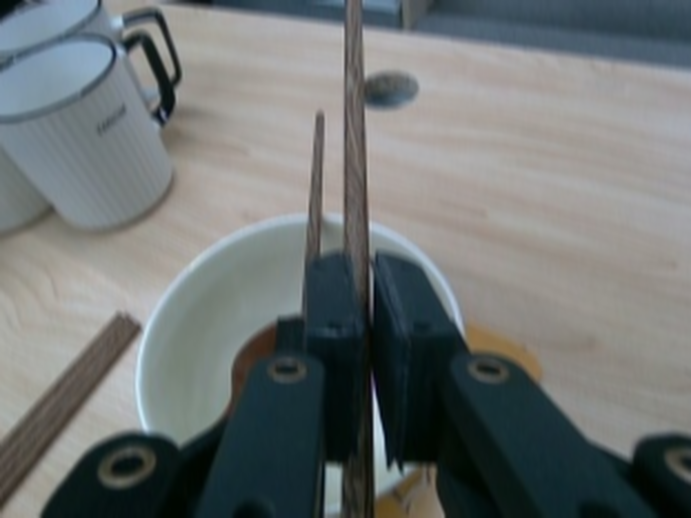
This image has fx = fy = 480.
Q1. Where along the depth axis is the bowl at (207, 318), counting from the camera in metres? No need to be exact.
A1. 0.21

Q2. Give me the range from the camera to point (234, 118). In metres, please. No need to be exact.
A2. 0.38

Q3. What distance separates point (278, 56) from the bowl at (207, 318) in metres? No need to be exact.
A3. 0.31

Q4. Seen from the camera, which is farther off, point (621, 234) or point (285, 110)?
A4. point (285, 110)

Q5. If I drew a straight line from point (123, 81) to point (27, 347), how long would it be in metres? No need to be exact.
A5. 0.17

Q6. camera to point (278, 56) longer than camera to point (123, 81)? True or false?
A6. True

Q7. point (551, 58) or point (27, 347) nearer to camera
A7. point (27, 347)

